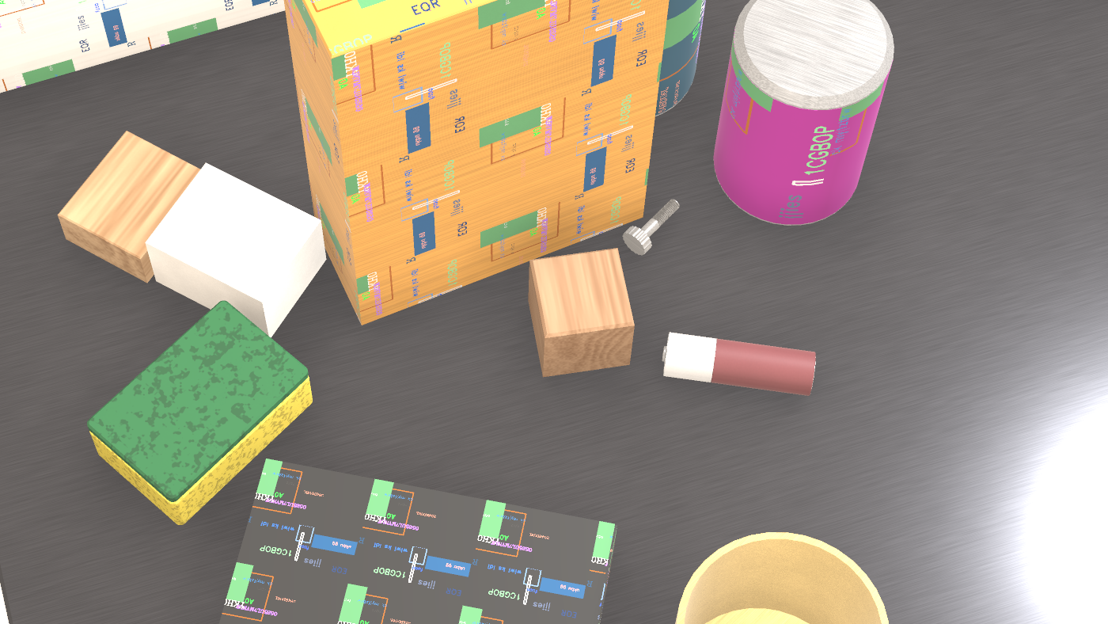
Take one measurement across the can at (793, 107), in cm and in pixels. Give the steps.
Actual size ≈ 7.2 cm
Edge pixels: (723, 95), (874, 121)
Size in pixels = √((874 − 723)² + (121 − 95)²) = 153 px
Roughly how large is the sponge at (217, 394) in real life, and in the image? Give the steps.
Actual size ≈ 9.1 cm
Edge pixels: (127, 480), (274, 341)
Size in pixels = √((274 − 127)² + (480 − 341)²) = 202 px
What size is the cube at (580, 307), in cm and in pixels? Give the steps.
Actual size ≈ 5.6 cm
Edge pixels: (573, 254), (589, 369)
Size in pixels = √((589 − 573)² + (369 − 254)²) = 116 px
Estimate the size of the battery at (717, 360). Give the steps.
Actual size ≈ 7.1 cm
Edge pixels: (663, 353), (814, 374)
Size in pixels = √((814 − 663)² + (374 − 353)²) = 152 px
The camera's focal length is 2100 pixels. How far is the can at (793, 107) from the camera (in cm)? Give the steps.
Distance from the camera = focal length × actual size ÷ size in pixels = 2100 × 7.2 ÷ 153 = 98.8 cm
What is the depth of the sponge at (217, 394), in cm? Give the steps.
Distance from the camera = focal length × actual size ÷ size in pixels = 2100 × 9.1 ÷ 202 = 94.6 cm
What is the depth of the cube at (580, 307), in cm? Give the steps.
Distance from the camera = focal length × actual size ÷ size in pixels = 2100 × 5.6 ÷ 116 = 101.4 cm
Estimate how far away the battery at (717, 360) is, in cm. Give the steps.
Distance from the camera = focal length × actual size ÷ size in pixels = 2100 × 7.1 ÷ 152 = 98.1 cm
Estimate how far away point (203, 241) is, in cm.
98.9
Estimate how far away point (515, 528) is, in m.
0.93
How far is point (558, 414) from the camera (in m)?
0.99
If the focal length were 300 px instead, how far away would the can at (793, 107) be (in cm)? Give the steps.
Distance from the camera = focal length × actual size ÷ size in pixels = 300 × 7.2 ÷ 153 = 14.1 cm
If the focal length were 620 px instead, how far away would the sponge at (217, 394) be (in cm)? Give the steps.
Distance from the camera = focal length × actual size ÷ size in pixels = 620 × 9.1 ÷ 202 = 27.9 cm
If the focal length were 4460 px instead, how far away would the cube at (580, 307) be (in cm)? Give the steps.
Distance from the camera = focal length × actual size ÷ size in pixels = 4460 × 5.6 ÷ 116 = 215.3 cm
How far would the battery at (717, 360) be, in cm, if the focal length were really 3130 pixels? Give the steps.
Distance from the camera = focal length × actual size ÷ size in pixels = 3130 × 7.1 ÷ 152 = 146.2 cm
